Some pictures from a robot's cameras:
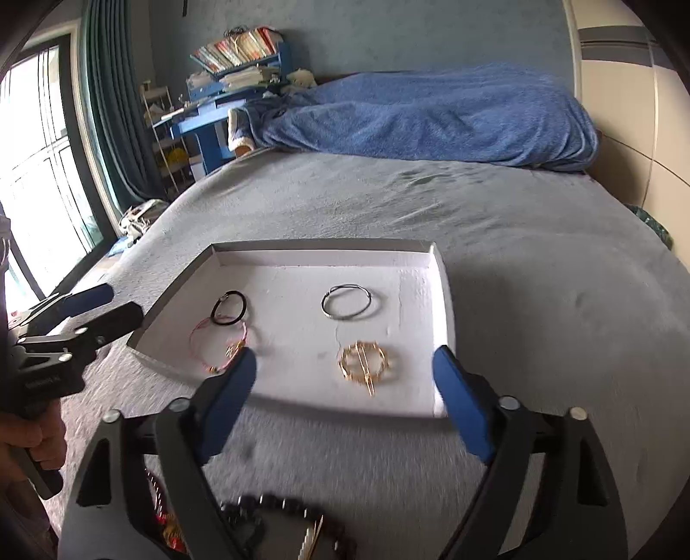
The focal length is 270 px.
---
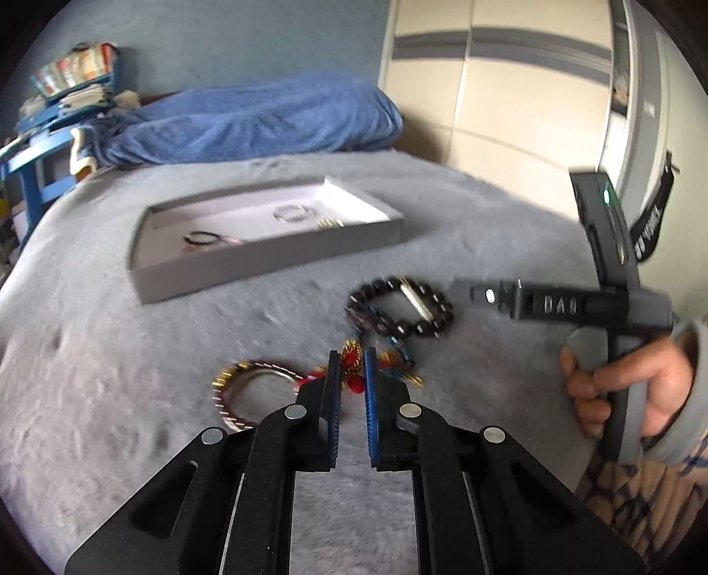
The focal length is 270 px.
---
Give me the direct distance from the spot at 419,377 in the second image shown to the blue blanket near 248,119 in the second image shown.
1.059 m

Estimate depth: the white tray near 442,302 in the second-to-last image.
0.213 m

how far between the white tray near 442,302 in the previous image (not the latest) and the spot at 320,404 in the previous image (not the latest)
0.129 m

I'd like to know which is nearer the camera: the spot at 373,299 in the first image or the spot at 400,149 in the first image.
the spot at 373,299 in the first image

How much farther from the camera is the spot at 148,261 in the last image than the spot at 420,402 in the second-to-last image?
0.054 m

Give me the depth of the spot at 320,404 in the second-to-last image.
0.184 m

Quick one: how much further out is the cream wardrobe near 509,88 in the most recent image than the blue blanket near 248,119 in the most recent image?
0.137 m

